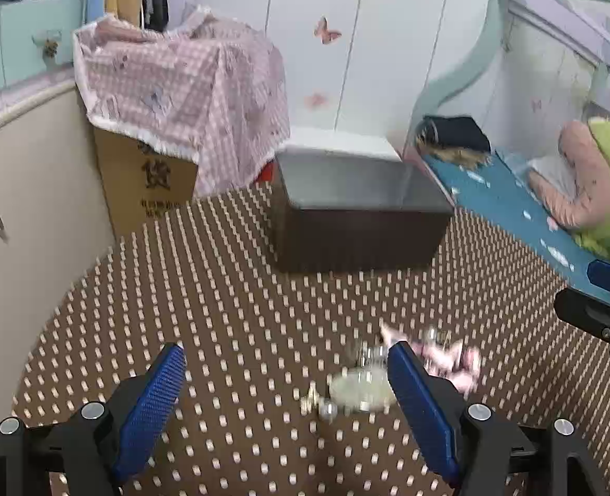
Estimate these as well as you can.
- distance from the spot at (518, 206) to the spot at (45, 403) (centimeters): 150
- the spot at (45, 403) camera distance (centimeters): 14
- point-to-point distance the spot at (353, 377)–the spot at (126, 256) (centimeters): 21
